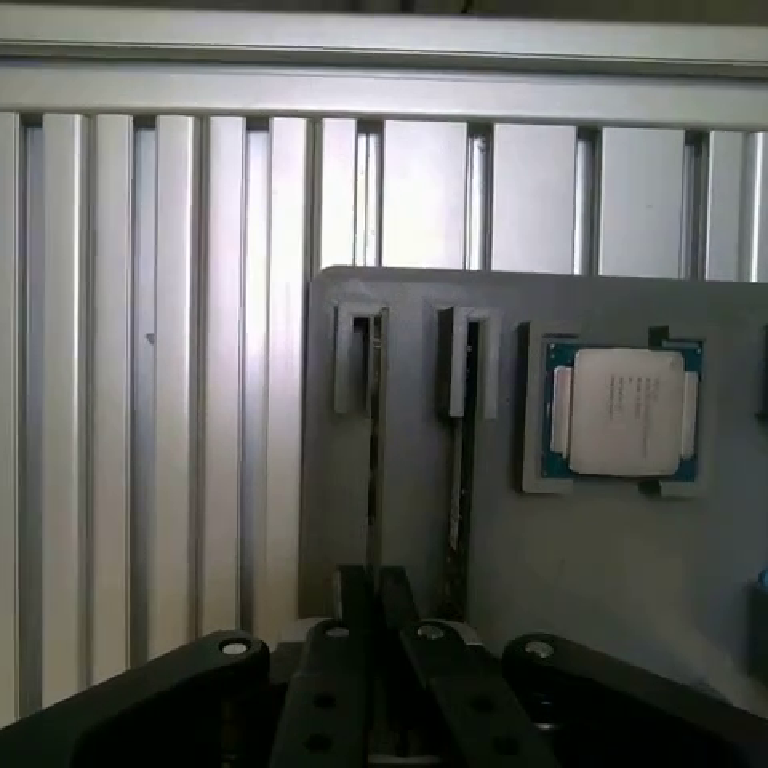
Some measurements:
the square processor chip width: 5 centimeters.
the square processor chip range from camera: 21 centimeters.
